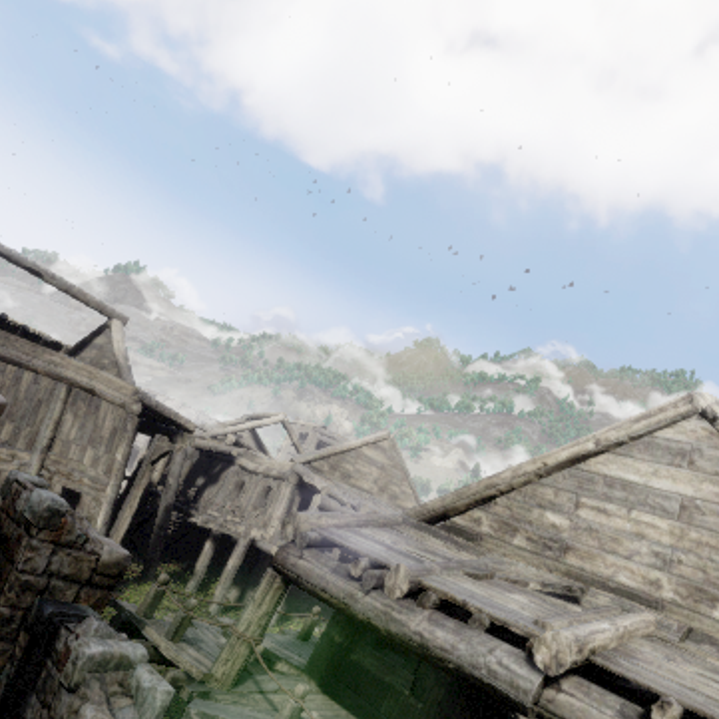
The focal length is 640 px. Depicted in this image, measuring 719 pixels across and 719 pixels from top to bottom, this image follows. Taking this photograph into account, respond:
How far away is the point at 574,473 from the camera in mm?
9386

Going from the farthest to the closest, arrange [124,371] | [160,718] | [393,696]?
1. [124,371]
2. [393,696]
3. [160,718]

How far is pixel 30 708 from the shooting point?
721cm

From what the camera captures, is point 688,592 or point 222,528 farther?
point 222,528

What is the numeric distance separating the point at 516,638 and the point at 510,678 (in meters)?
2.70

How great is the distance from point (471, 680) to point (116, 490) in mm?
16846

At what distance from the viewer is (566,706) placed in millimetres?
5760

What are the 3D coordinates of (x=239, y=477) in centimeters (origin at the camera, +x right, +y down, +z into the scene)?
(-527, 546, 2829)

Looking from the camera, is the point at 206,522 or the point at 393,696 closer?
the point at 393,696

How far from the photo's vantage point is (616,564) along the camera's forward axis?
838 centimetres

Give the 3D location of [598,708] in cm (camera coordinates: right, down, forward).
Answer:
(229, 335, 562)

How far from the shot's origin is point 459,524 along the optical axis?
34.2 ft

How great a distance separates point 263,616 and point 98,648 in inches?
101

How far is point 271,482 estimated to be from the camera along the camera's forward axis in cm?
2602

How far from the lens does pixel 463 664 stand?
649 centimetres

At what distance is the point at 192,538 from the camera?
28.3 metres

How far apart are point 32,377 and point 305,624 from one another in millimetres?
11564

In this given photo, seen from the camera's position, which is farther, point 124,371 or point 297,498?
point 297,498

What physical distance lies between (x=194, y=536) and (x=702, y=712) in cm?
2576

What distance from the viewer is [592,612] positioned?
23.8 feet

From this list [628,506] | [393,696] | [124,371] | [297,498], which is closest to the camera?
[628,506]

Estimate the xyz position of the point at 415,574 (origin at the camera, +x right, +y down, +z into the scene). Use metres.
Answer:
(0.71, 2.73, 7.65)

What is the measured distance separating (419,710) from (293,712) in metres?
2.26
